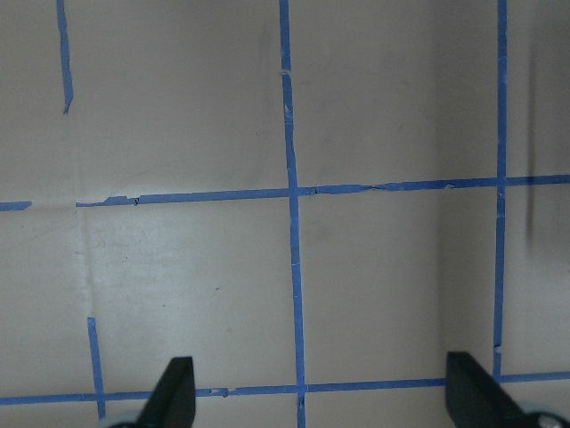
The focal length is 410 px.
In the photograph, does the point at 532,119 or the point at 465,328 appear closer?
the point at 532,119

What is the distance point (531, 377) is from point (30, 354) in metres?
0.611

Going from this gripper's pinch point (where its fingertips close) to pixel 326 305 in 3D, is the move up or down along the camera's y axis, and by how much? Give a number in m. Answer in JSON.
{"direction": "down", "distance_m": 0.051}

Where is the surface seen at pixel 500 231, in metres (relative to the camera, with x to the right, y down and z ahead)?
(0.248, 0.020, 0.480)

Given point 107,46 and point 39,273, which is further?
point 39,273

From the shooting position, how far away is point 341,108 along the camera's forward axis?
46.4 centimetres

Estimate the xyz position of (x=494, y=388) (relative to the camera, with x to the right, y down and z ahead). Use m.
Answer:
(0.059, 0.050, 0.118)

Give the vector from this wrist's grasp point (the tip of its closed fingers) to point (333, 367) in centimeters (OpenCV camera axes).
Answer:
(4.5, 12.9, 34.3)

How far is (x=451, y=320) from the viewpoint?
494 mm

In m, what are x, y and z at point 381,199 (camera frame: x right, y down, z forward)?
(0.109, -0.017, 0.477)

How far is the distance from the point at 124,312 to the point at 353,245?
28.4 cm

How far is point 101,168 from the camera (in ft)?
1.553

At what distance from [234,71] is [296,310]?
0.930 ft

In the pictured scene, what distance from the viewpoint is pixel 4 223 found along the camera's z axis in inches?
18.95

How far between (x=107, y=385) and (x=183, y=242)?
0.204 metres

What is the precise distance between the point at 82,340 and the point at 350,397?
1.092 ft

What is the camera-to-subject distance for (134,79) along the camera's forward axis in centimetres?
46.1

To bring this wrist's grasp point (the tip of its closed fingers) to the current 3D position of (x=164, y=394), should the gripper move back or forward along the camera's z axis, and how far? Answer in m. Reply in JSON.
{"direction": "back", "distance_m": 0.042}

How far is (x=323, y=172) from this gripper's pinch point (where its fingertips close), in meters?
0.331

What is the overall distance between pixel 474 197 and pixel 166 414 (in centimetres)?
44.5

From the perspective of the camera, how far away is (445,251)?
0.484 m

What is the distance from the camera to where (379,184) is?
47.4 cm

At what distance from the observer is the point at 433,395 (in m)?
0.506

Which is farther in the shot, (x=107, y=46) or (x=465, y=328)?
(x=465, y=328)

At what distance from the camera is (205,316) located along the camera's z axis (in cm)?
49.5
